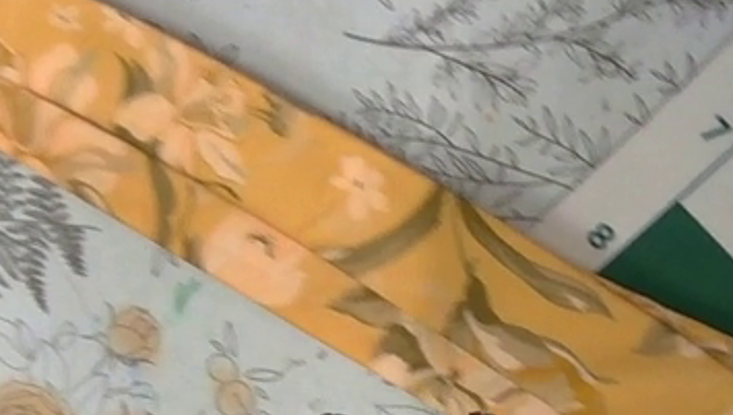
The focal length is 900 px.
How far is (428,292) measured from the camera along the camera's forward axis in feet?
0.77

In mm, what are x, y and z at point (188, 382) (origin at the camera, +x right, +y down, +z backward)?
(-54, 54, -271)

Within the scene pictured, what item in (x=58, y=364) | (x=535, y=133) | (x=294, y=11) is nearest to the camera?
(x=535, y=133)

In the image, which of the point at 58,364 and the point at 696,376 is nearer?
the point at 696,376

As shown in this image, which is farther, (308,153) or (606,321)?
(308,153)

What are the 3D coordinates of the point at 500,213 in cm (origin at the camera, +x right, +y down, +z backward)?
(3.6, 0.2, -23.7)

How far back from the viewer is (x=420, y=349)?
238 millimetres

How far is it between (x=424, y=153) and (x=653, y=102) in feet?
0.20

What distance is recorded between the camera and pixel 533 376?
0.23 m

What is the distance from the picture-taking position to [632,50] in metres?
0.22

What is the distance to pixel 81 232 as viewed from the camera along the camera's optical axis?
282mm

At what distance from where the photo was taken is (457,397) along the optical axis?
0.23 m

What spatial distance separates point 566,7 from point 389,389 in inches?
4.40

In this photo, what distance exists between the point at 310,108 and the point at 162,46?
0.04 m

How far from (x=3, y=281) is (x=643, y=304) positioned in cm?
20.1

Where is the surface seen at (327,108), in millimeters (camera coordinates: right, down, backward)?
(-10, -27, -253)

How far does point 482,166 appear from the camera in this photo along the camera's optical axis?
238 mm

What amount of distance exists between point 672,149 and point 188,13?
0.458 ft

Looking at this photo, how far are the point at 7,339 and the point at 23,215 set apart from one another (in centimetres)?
4.2

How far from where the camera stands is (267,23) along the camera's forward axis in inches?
10.16

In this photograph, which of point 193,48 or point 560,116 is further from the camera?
point 193,48

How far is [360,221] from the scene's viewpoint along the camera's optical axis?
242 millimetres

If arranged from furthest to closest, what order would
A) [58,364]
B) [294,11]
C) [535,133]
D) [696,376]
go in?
[58,364]
[294,11]
[535,133]
[696,376]
